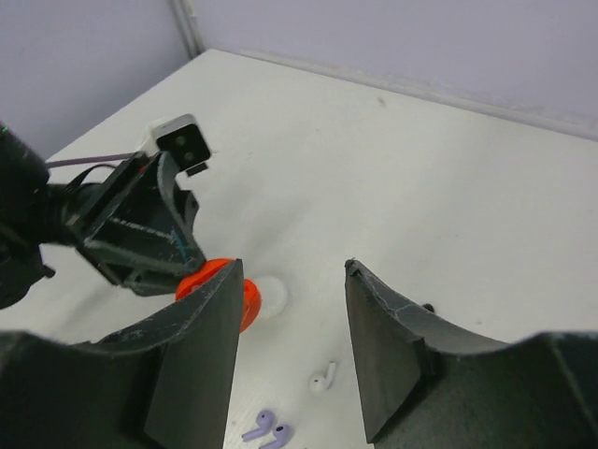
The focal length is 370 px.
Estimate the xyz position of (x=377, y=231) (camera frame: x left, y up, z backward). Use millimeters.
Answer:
(-95, -7, -446)

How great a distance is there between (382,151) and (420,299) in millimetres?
242

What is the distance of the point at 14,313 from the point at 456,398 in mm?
537

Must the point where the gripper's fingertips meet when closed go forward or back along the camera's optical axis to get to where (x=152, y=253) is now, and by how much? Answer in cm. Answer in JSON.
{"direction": "forward", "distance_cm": 8.8}

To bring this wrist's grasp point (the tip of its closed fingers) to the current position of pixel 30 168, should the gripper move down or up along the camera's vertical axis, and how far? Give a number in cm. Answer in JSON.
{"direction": "up", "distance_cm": 6.0}

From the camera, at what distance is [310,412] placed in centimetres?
32.9

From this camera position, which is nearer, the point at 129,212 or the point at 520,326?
the point at 129,212

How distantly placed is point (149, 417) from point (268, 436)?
0.303 metres

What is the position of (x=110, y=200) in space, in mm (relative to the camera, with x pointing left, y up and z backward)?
(140, 19, -270)

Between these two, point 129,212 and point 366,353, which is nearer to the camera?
point 366,353

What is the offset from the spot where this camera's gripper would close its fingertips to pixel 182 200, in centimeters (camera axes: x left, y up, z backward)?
(9.8, 3.8, -16.3)

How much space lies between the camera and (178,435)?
2.92 inches

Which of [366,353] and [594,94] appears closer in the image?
[366,353]

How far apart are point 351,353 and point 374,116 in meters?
0.387

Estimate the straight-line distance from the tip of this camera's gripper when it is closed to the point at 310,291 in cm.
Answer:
26.4

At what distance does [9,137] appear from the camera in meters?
0.261

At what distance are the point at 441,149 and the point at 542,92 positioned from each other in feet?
0.494

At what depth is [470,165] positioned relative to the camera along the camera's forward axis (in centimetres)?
49.6

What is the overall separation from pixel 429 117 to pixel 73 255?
0.554 meters

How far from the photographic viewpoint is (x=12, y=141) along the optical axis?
0.861ft

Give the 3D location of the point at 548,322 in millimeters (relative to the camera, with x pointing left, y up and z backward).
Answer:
(-243, -94, -352)

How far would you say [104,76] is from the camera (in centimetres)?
71.1

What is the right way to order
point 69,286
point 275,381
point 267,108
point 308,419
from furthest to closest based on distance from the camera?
1. point 267,108
2. point 69,286
3. point 275,381
4. point 308,419

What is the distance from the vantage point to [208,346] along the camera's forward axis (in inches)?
3.50

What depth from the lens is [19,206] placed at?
0.275 m

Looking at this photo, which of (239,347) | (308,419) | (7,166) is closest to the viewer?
(7,166)

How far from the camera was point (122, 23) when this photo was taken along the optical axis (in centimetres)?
69.8
